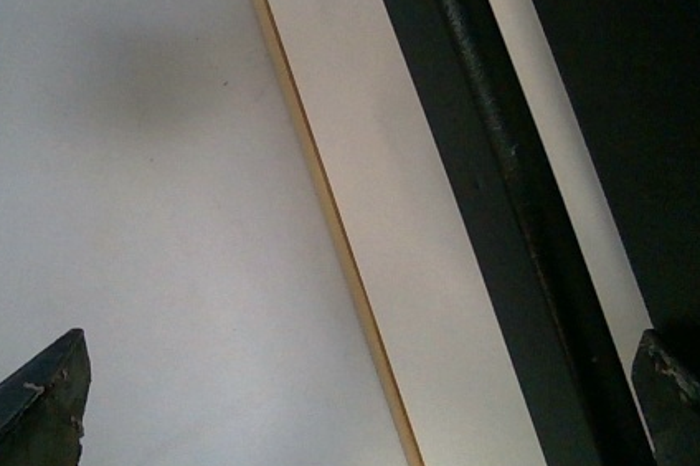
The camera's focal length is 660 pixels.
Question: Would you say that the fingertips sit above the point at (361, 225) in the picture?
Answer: no

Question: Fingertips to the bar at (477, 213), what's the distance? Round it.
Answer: 0.03m

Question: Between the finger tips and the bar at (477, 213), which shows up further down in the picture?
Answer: the finger tips

